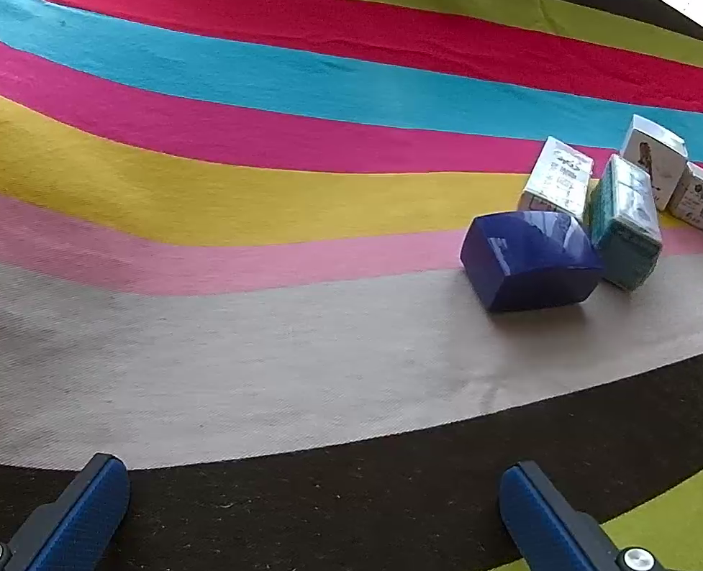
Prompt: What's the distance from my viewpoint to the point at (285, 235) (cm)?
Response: approximately 14.9 cm

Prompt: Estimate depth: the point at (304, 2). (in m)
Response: approximately 0.252 m

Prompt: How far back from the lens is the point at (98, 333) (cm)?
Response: approximately 11.1 cm

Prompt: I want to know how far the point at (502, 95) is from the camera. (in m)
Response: approximately 0.263 m

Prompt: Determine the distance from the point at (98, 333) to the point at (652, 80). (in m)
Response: approximately 0.457 m

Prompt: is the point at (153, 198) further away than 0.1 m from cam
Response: yes

